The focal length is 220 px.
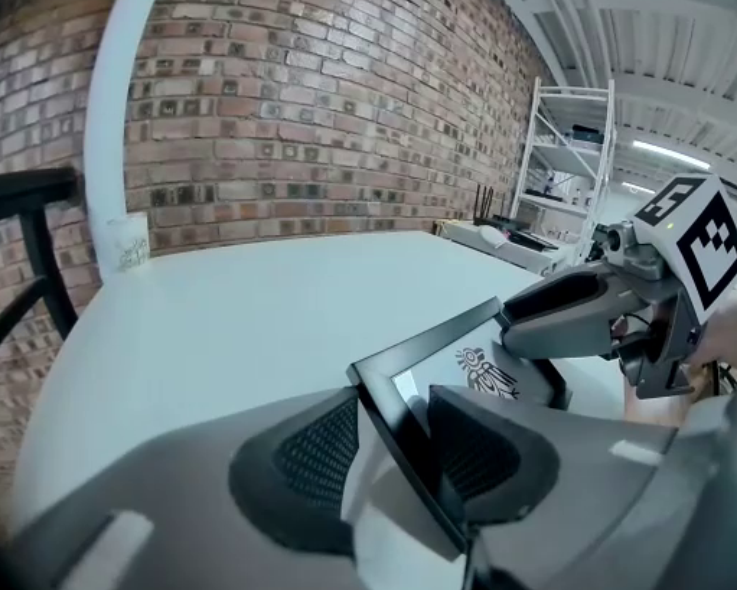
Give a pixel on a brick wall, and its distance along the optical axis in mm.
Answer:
(312,93), 531 mm

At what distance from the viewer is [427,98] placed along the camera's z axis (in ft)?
2.367

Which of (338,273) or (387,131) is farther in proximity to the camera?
(387,131)

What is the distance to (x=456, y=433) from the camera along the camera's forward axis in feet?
0.250

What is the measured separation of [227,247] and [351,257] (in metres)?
0.258

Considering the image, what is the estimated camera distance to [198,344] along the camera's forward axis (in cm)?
17.7

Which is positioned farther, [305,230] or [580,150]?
[580,150]

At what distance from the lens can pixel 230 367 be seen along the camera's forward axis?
6.36 inches

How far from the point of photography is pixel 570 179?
5.367 feet

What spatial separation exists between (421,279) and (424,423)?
274mm

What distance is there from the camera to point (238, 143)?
1.670 ft

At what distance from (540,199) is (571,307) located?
182.9cm

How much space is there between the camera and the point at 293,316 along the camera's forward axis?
232 mm

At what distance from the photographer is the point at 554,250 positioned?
0.735 metres

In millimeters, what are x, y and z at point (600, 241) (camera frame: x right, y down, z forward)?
(5289, -1195, 3280)

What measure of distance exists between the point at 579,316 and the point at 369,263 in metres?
0.332

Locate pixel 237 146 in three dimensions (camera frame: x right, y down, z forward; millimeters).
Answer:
(-388, -415, 511)

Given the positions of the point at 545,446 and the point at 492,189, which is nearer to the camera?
the point at 545,446
